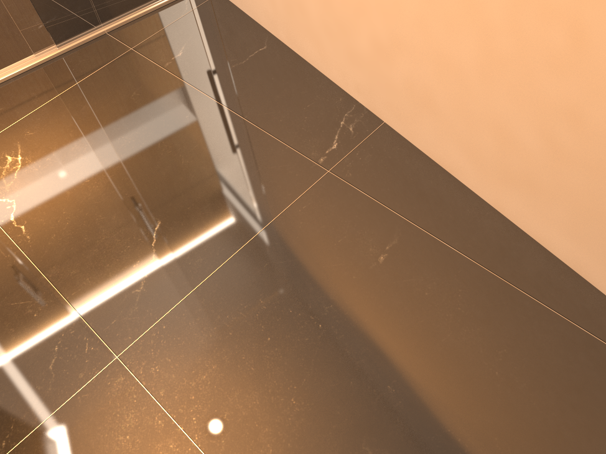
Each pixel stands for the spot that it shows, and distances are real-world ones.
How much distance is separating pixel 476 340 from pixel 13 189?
188cm

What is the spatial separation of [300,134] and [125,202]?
2.44 ft

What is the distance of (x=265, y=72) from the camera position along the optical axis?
8.27 feet

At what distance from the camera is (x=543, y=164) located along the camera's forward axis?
5.24 ft

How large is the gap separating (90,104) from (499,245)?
1.88 metres

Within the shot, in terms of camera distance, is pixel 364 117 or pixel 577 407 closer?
pixel 577 407

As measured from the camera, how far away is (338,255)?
188 cm

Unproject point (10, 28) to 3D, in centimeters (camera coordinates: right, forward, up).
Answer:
(-159, 301, 108)

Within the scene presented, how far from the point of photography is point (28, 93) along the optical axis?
2641 mm

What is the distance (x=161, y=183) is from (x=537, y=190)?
4.50 ft

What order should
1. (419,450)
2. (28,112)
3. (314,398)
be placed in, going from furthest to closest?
1. (28,112)
2. (314,398)
3. (419,450)

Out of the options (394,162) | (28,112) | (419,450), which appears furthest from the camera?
(28,112)

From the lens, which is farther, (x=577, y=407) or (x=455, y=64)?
(x=455, y=64)

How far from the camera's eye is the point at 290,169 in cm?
214

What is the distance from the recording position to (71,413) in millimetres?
1662

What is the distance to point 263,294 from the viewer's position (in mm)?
1828

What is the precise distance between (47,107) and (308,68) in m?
1.22

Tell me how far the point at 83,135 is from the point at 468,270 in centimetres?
171

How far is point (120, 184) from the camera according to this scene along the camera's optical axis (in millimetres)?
2209

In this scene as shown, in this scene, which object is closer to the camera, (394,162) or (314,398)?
(314,398)

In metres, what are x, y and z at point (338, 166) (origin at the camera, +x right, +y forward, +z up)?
(0.14, 2.13, 0.23)

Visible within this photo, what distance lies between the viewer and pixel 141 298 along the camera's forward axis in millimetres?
1876

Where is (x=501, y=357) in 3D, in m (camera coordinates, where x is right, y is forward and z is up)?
(0.58, 1.60, -0.38)
